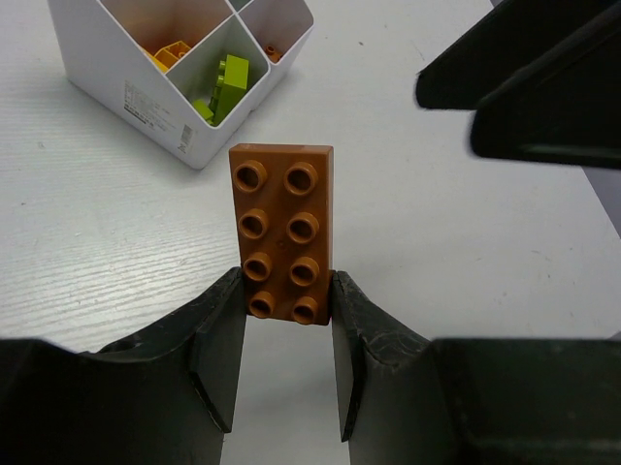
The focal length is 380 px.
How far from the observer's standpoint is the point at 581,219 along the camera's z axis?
1.961 feet

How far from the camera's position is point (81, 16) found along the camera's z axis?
0.255 meters

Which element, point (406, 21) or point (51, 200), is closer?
point (51, 200)

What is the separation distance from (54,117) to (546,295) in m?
0.587

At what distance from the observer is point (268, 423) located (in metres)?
0.301

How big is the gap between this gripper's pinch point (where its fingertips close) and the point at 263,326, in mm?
190

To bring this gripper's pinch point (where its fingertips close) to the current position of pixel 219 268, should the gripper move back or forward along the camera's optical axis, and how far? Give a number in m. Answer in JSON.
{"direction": "forward", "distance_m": 0.179}

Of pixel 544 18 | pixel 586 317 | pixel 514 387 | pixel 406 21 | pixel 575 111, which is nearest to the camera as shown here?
pixel 514 387

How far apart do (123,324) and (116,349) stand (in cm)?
23.8

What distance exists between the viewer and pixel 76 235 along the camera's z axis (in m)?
0.291

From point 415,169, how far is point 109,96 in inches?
13.56

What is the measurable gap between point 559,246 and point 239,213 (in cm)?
57.6

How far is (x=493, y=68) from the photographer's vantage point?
12.6 cm

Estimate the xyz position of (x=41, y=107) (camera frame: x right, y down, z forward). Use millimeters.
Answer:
(-217, -107, 312)

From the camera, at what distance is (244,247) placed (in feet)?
0.431

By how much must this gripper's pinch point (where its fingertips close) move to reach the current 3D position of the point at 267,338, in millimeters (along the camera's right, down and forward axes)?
(-25, 71, 175)

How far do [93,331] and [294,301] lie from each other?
0.681 feet

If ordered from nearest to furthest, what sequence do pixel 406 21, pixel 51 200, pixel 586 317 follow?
pixel 51 200, pixel 586 317, pixel 406 21

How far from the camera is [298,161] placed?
115 mm

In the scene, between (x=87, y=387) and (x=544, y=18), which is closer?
(x=87, y=387)

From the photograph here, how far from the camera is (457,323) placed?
1.370ft

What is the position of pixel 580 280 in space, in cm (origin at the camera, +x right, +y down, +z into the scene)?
(39.8, 6.4, 54.0)

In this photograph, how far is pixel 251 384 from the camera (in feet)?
1.005

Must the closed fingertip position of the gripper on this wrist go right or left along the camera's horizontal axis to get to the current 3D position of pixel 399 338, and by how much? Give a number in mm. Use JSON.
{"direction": "right", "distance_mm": 26}

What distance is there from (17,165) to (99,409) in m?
0.320

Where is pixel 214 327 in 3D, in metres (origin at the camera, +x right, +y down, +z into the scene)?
(-0.021, 0.022, 0.092)

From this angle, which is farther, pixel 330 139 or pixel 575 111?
pixel 330 139
